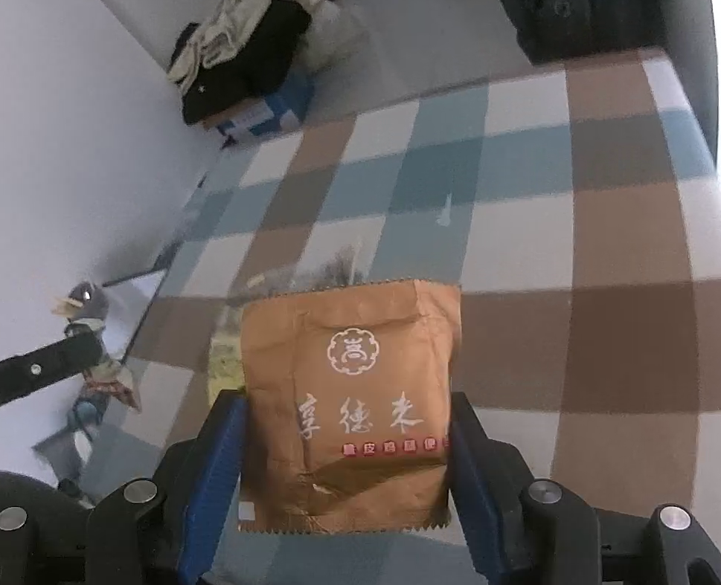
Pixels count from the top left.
What's the z-distance of pixel column 137, row 158 from the camera, in cm? Leave out the unit. 120.1
What's the z-distance of pixel column 669, row 463 from the camera, in cm? Leave out the unit. 14.2
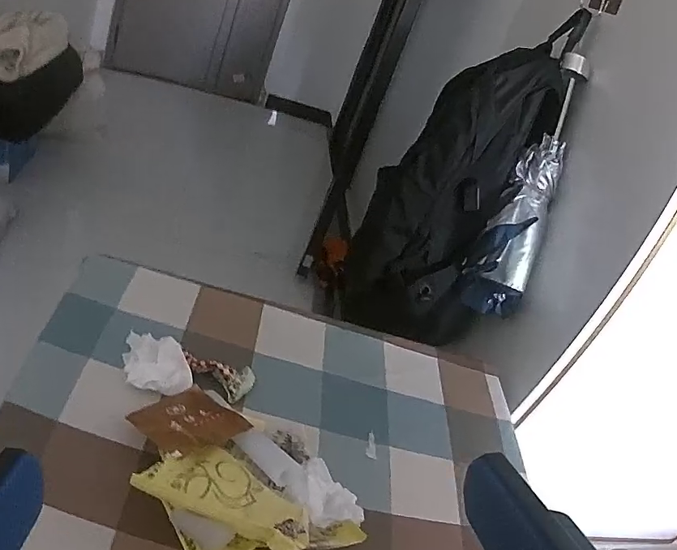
What's the z-distance of pixel column 299, row 136 from the camera, in cm? Leave out the unit. 224.7
What's the z-distance of pixel column 57, row 269 from the camera, in cm? Leave out the unit. 99.0
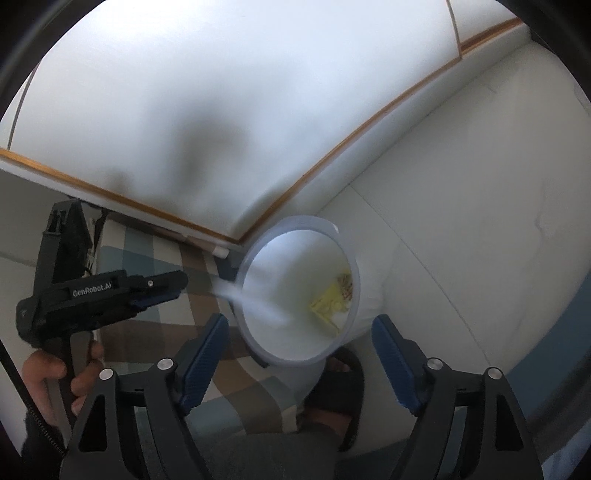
What's the z-distance of pixel column 347, row 109 from the camera, in cm? Leave out the unit. 34.8
What's the z-distance of pixel column 238, row 367 from the camera, in cm? Leave out the unit. 32.7
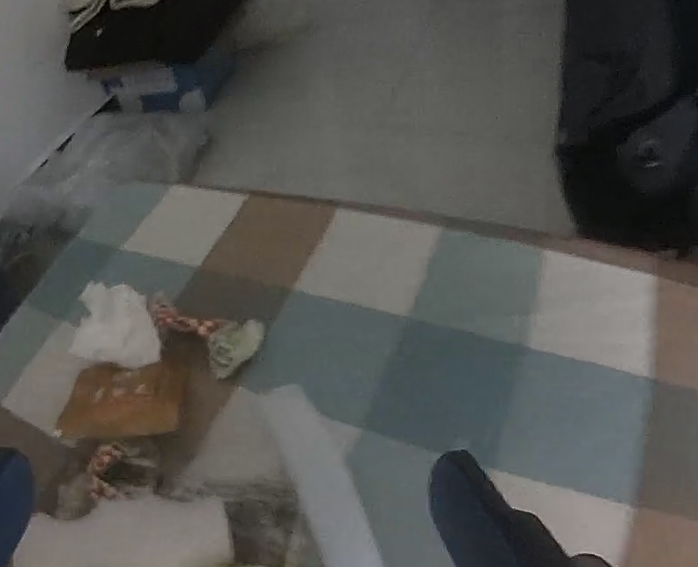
What's the z-distance of pixel column 681, row 504 from the camera, in cm? Leave out the unit. 18.4
What's the z-distance of pixel column 459, row 12 from the camera, in cm? Leave out the unit. 159.0
